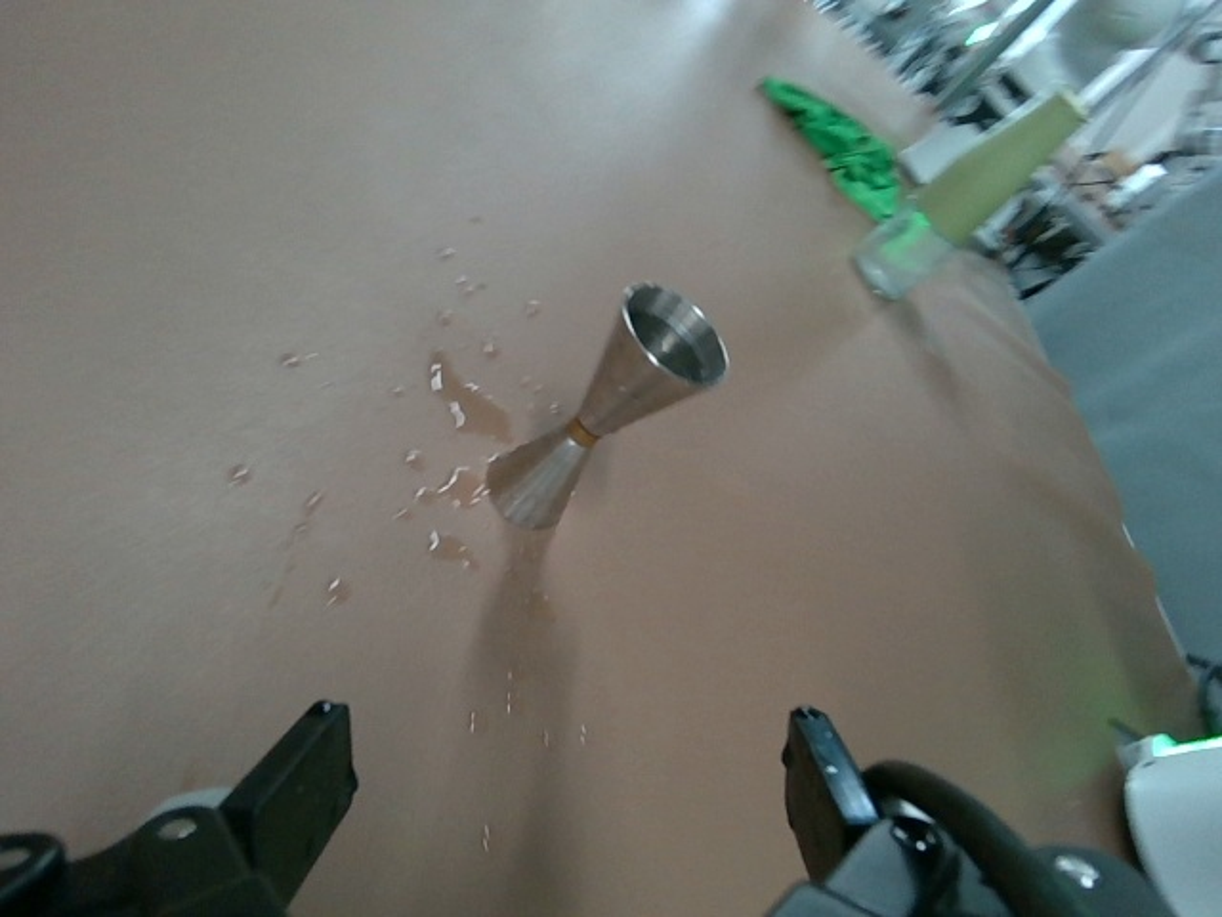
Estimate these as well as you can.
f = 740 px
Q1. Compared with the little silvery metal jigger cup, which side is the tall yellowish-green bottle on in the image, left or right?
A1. Right.

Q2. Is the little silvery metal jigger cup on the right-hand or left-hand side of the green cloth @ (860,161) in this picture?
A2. Left.

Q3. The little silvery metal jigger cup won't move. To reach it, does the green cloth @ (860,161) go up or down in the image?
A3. Down.

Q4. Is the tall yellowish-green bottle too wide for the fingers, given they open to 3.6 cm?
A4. Yes.

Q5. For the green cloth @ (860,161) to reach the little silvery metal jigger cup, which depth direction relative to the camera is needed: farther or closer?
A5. Closer.

